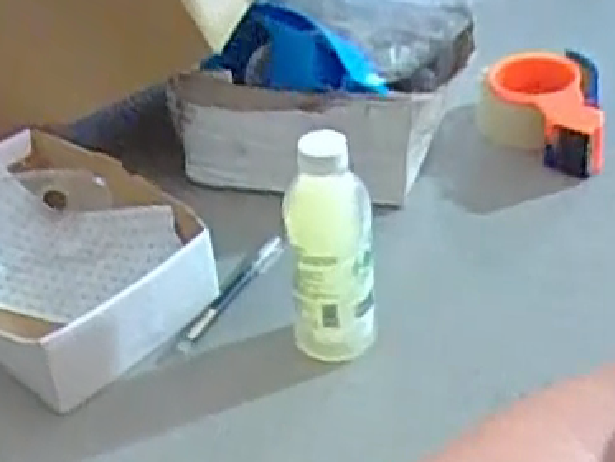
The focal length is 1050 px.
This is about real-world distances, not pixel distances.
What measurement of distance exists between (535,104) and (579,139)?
0.074 m

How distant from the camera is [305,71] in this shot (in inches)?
35.13

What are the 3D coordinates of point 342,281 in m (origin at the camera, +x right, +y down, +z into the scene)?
(0.023, 0.033, 0.691)

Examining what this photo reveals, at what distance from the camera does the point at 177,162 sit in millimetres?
902

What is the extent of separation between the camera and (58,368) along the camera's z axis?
2.312ft

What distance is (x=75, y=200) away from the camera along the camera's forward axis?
0.864 metres

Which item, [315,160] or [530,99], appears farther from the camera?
[530,99]

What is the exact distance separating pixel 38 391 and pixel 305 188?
0.248m

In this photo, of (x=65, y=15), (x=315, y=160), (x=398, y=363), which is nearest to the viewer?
(x=315, y=160)

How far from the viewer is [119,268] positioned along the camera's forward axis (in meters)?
0.817

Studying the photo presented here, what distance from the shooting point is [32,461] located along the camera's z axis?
28.26 inches

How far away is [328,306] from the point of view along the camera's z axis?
70.2cm

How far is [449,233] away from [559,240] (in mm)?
87

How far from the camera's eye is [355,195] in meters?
0.672

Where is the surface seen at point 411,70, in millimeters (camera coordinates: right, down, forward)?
(90, -140, 918)

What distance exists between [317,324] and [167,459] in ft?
0.446

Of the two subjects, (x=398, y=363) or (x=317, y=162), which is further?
(x=398, y=363)

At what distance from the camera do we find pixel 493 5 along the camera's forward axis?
0.962m

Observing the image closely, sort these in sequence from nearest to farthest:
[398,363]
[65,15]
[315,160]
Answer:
1. [315,160]
2. [398,363]
3. [65,15]

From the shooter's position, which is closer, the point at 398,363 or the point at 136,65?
the point at 398,363

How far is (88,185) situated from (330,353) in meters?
0.250

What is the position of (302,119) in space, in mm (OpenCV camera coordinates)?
(-4, -89, 843)

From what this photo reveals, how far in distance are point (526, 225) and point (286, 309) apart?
0.220m
